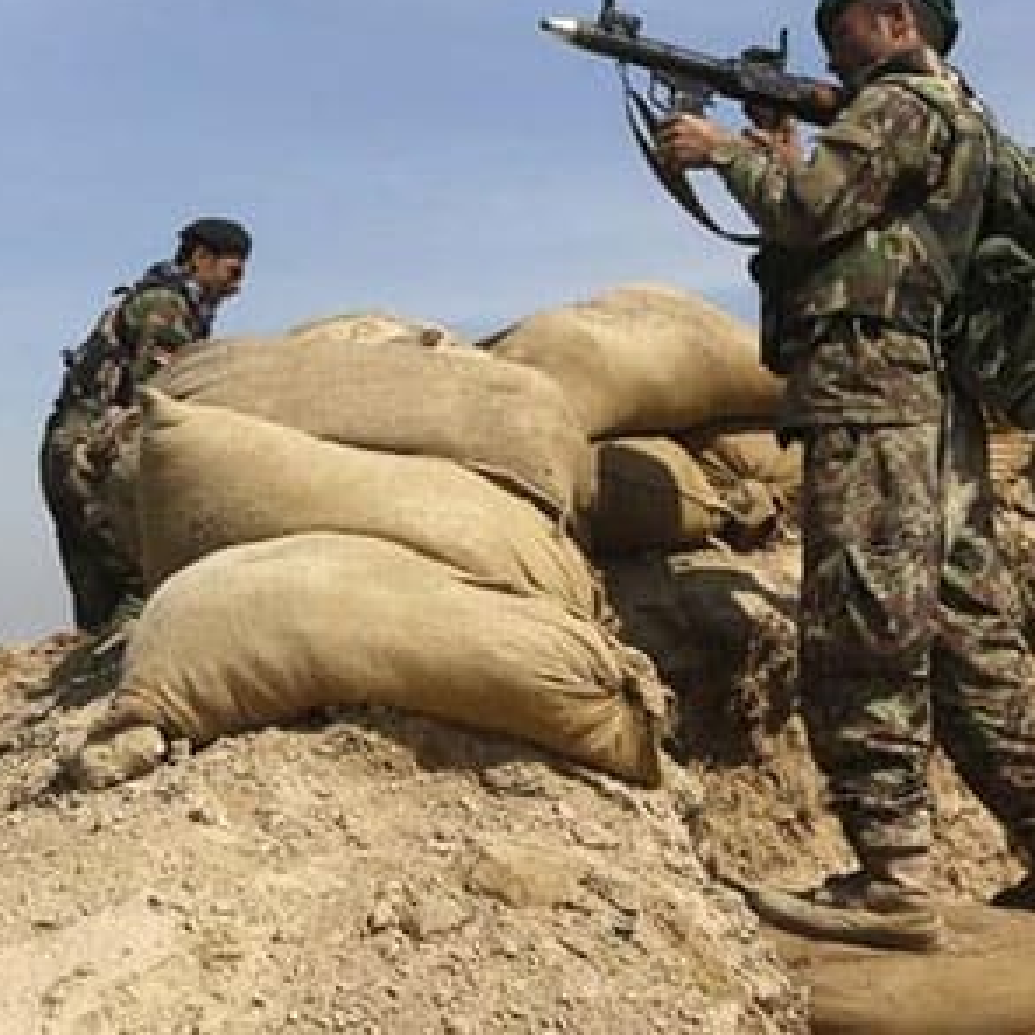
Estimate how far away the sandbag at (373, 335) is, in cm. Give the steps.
Edges: (290, 331), (474, 345)
True span ≈ 35.4 cm
Apparent span = √((474 - 290)² + (345 - 331)²) = 185 px
Focal length ≈ 2570 px
Distance from the camera = focal length × true span / apparent span = 2570 × 35.4 / 185 = 491.8 cm
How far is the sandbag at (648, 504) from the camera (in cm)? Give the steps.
Edges: (582, 515), (732, 516)
True span ≈ 27.5 cm
Apparent span = √((732 - 582)² + (516 - 515)²) = 150 px
Distance from the camera = focal length × true span / apparent span = 2570 × 27.5 / 150 = 471.2 cm
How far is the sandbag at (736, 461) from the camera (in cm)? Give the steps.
Edges: (685, 434), (801, 466)
True span ≈ 23.1 cm
Apparent span = √((801 - 685)² + (466 - 434)²) = 120 px
Distance from the camera = focal length × true span / apparent span = 2570 × 23.1 / 120 = 494.7 cm
